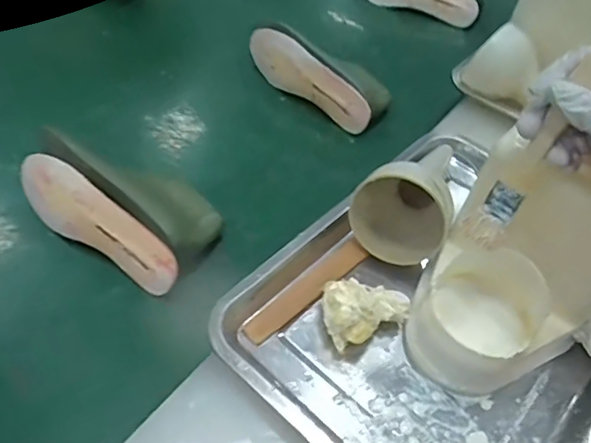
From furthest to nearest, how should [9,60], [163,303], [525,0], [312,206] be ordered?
[9,60], [525,0], [312,206], [163,303]

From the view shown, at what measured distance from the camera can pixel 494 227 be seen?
1.249 ft

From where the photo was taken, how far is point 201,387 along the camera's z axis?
414 mm

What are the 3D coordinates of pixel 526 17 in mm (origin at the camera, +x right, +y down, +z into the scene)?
(304, -268, 686)

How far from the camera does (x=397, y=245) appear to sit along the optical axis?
1.694 ft

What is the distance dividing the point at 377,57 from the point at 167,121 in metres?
0.376

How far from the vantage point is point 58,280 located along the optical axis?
0.512 meters

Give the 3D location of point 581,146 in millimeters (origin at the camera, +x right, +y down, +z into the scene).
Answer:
(201, -53, 367)

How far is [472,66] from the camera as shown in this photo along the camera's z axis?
688mm

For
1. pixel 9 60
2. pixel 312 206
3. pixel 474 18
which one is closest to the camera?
pixel 312 206

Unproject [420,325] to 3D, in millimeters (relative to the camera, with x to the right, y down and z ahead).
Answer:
(105, 88, 439)

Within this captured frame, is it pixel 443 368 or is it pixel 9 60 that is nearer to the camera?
pixel 443 368

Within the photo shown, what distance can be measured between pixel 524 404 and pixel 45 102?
0.690 meters

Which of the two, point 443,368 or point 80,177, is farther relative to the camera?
point 80,177

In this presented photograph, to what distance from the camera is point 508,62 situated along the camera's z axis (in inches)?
26.11

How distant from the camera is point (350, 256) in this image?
502 mm

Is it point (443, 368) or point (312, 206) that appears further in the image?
point (312, 206)

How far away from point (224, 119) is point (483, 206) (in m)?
0.430

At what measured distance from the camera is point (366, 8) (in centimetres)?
96.4

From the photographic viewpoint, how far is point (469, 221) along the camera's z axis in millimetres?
394

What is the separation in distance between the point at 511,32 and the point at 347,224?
0.369 m

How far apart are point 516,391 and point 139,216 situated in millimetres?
373

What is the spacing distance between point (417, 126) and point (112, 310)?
1.582ft
